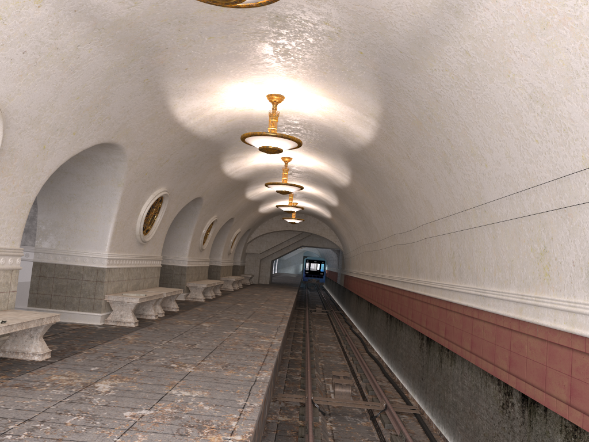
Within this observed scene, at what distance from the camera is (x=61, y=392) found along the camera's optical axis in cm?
457

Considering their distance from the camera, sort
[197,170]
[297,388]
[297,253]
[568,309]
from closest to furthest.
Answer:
1. [568,309]
2. [297,388]
3. [197,170]
4. [297,253]

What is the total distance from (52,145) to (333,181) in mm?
9174

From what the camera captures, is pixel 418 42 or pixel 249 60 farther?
pixel 249 60

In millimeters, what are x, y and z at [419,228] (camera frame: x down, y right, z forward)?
(140, 2245, 9198)

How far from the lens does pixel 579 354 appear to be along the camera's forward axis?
3917 millimetres

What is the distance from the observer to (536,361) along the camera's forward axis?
4615 mm

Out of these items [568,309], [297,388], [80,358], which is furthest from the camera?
[297,388]

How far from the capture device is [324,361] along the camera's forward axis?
13.4 metres

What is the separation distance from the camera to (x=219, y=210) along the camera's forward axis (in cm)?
1652

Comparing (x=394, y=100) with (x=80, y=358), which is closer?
(x=80, y=358)

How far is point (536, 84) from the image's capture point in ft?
12.7

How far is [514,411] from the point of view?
5.22m

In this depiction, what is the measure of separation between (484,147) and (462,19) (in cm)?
154

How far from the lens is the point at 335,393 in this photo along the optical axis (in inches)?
375

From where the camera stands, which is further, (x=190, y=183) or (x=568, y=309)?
(x=190, y=183)

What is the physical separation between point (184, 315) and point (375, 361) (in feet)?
16.8

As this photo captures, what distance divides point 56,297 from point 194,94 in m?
4.28

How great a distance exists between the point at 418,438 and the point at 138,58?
20.8ft

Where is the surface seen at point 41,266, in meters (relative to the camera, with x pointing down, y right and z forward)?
(0.79, -4.40, 8.85)

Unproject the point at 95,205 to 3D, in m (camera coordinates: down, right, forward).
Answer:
(-0.27, -3.43, 8.80)

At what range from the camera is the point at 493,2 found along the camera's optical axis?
366 centimetres

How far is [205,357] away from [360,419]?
10.6ft
